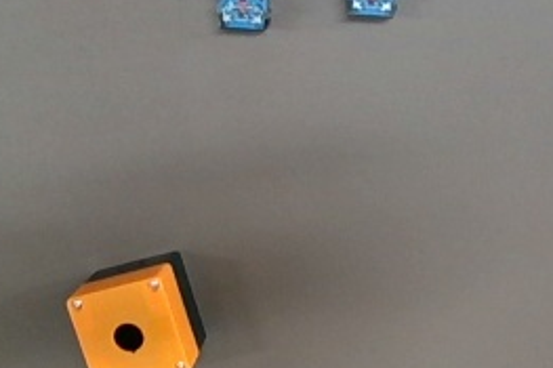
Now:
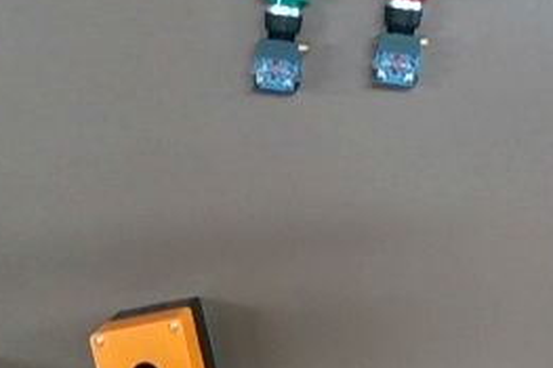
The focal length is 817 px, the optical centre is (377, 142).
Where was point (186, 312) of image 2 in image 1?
[165, 268]
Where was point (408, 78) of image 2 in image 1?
[386, 8]
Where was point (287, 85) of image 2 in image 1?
[256, 22]
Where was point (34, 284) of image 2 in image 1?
[4, 248]
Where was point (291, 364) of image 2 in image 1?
[279, 314]
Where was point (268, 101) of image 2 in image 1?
[236, 41]
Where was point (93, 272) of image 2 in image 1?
[65, 231]
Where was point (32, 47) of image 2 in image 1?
out of view
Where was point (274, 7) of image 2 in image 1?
out of view
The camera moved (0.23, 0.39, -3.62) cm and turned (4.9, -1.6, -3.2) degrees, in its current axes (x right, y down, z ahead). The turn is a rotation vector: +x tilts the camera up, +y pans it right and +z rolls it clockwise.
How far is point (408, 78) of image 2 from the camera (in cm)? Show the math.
Match in image 1: (386, 8)
Lens distortion: small
Without the rotation = (386, 8) rotated by (-4.9, 1.6, 3.2) degrees = (414, 80)
Parallax in x = 414 - 408 = 6 px, too small to triangulate
Estimated depth: about 62.7 cm
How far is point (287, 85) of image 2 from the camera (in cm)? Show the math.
Match in image 1: (256, 22)
Lens distortion: small
Without the rotation = (256, 22) rotated by (-4.9, 1.6, 3.2) degrees = (285, 87)
Parallax in x = 285 - 287 = -2 px, too small to triangulate
Estimated depth: about 62.9 cm
